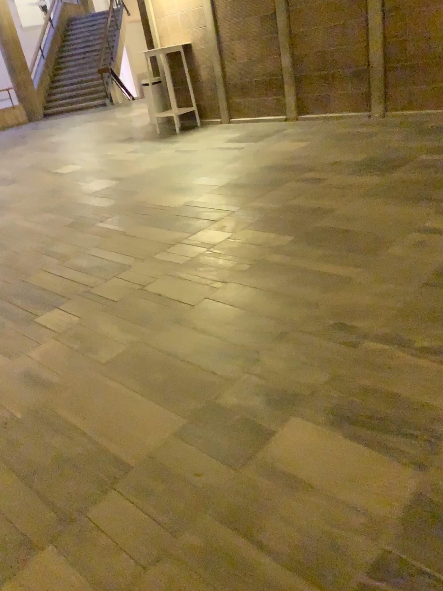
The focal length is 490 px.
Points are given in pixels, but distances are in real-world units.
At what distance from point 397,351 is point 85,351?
1382 mm

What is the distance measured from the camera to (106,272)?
312 centimetres

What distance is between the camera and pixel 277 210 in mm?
3604

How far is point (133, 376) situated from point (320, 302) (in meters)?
0.93

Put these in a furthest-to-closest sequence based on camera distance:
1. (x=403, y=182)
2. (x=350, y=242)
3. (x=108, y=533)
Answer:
(x=403, y=182) → (x=350, y=242) → (x=108, y=533)

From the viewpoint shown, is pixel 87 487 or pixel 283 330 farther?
pixel 283 330

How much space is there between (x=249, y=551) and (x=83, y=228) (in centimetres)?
323

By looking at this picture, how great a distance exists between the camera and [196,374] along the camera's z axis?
78.7 inches

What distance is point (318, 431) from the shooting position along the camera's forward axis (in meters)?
1.60

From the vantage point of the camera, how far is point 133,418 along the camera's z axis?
1824 millimetres

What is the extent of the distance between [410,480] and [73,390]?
4.36ft

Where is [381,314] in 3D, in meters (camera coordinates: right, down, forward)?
(0.70, 0.11, 2.15)

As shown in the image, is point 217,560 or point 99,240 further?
point 99,240

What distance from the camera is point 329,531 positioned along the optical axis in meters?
1.28

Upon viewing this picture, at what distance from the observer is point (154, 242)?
344 centimetres

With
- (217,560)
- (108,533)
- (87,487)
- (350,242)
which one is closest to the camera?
(217,560)

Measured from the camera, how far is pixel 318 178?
4.13 metres

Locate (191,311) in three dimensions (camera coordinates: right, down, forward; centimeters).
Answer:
(-15, 11, 247)

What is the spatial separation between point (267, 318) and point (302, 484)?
96 cm

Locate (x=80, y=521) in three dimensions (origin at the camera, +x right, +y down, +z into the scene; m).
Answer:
(-0.41, 0.69, 1.45)

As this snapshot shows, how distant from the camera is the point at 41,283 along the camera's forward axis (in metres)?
3.14

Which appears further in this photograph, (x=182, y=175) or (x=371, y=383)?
(x=182, y=175)

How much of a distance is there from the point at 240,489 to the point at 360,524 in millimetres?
351
